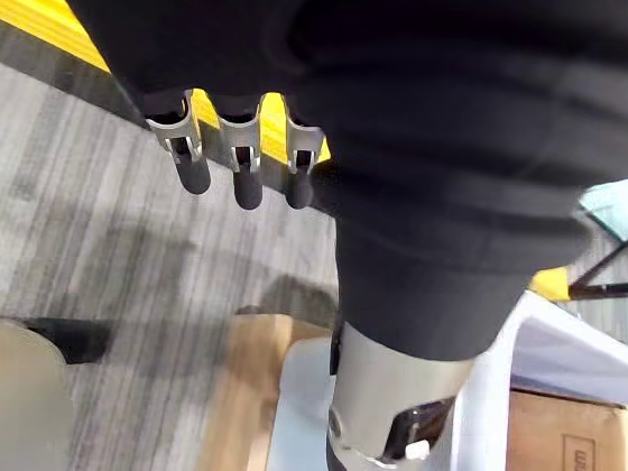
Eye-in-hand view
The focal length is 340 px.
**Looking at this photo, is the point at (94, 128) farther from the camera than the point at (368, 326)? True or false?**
True.

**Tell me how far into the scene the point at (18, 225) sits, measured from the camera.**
Maybe 488 millimeters.

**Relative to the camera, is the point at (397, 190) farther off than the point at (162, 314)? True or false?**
False.

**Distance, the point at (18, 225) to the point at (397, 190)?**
Just about 610 millimeters.

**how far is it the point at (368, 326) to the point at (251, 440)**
534 millimeters

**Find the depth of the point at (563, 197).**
It's 61 millimeters away.

